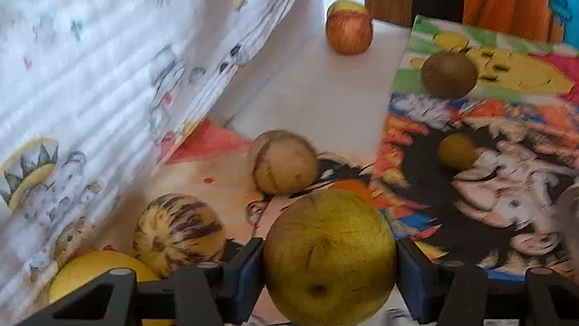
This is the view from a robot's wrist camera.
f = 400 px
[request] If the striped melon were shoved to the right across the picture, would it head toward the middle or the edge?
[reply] the middle
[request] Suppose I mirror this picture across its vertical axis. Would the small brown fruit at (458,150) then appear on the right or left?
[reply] left
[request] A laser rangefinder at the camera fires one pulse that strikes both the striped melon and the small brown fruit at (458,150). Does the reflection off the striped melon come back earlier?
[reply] yes
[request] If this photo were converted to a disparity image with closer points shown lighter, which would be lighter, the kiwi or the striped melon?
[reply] the striped melon
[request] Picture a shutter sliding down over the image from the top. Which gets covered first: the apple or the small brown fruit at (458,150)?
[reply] the apple
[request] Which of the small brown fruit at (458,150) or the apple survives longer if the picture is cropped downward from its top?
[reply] the small brown fruit
